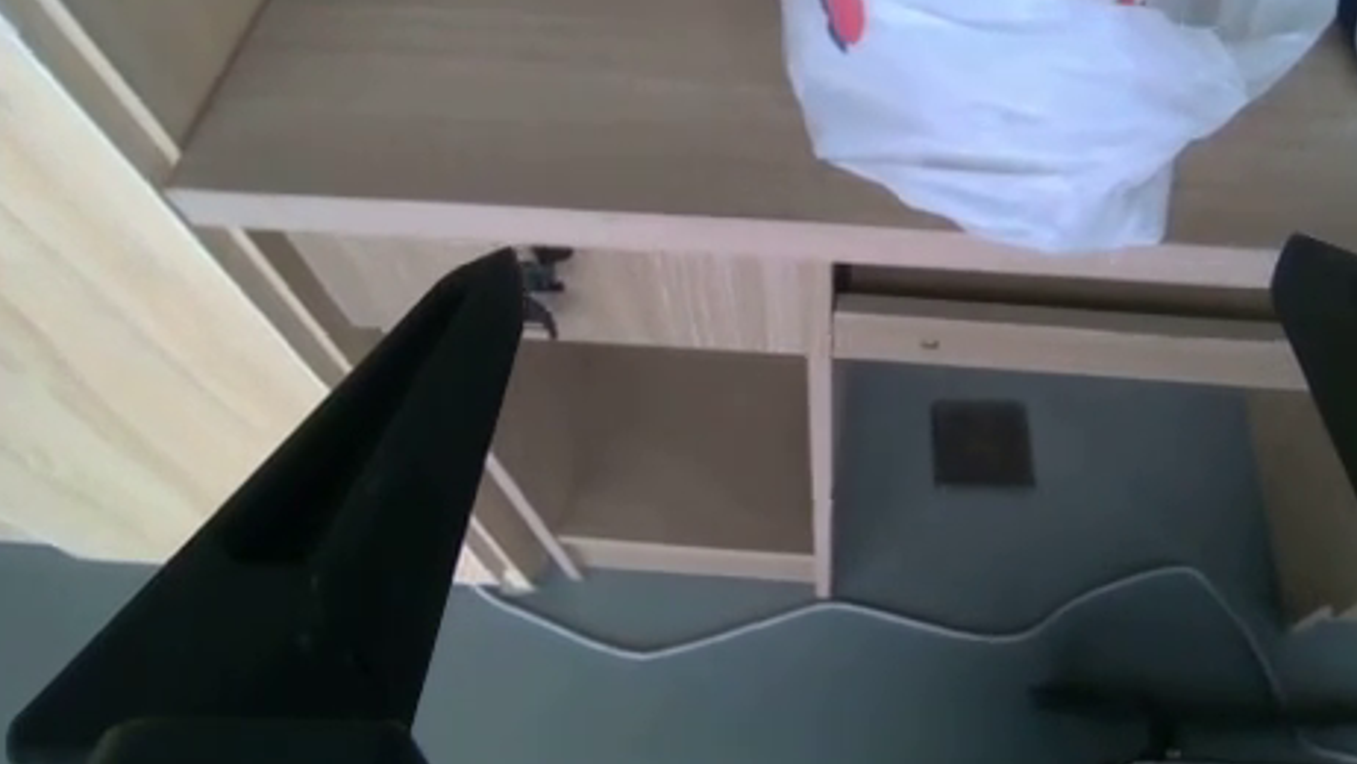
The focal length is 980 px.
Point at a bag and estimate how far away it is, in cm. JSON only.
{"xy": [1003, 95], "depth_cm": 39.1}
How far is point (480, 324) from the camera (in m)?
0.116
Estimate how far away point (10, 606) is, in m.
1.060
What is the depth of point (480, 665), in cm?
103.3
